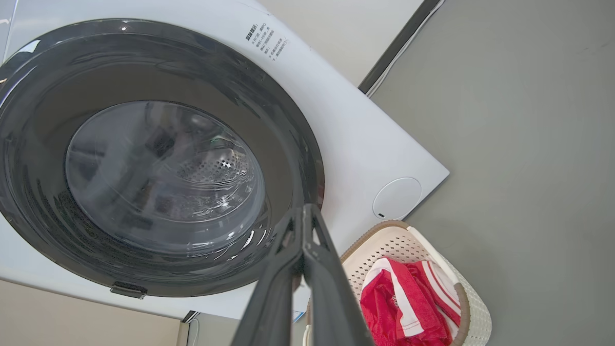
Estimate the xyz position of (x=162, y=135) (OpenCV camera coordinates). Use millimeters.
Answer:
(-232, -60, 392)

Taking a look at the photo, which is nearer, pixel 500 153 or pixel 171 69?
pixel 171 69

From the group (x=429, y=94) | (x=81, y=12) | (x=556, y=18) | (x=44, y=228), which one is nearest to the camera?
(x=81, y=12)

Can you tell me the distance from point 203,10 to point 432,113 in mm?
547

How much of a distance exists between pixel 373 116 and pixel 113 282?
558mm

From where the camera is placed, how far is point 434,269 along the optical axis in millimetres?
437

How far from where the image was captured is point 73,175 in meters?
0.364

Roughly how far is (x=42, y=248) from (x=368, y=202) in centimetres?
57.8

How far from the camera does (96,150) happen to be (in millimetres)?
365

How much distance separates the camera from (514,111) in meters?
0.470

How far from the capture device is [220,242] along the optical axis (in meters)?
0.489

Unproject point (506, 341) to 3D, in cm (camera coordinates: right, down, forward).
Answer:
(28.5, 24.0, 35.3)

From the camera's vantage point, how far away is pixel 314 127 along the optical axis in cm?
40.0

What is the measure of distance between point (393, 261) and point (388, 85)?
57.0 centimetres

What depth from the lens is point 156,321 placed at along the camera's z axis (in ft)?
3.820

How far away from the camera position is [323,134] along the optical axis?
409 mm

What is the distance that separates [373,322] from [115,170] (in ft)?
1.687

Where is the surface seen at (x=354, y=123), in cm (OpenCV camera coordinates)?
(7.5, -7.8, 40.8)

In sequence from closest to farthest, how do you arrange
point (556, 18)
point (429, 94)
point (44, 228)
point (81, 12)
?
point (81, 12) < point (44, 228) < point (556, 18) < point (429, 94)

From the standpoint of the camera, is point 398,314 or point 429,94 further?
point 429,94

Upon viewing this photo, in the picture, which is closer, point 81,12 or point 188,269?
point 81,12

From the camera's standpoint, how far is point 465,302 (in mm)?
292

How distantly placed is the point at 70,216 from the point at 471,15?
971 mm
